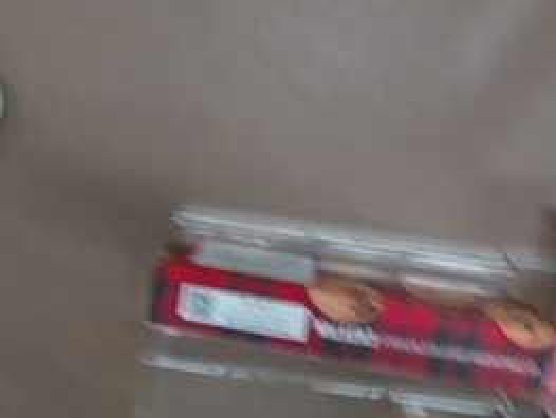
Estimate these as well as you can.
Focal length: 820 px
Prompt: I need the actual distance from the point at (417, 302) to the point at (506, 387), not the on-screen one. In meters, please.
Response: 0.071 meters

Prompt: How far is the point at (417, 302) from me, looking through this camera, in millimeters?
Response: 485 millimeters

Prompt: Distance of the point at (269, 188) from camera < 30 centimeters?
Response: no

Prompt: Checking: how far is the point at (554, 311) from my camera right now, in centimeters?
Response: 56.2 centimeters

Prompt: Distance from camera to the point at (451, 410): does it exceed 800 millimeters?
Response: no

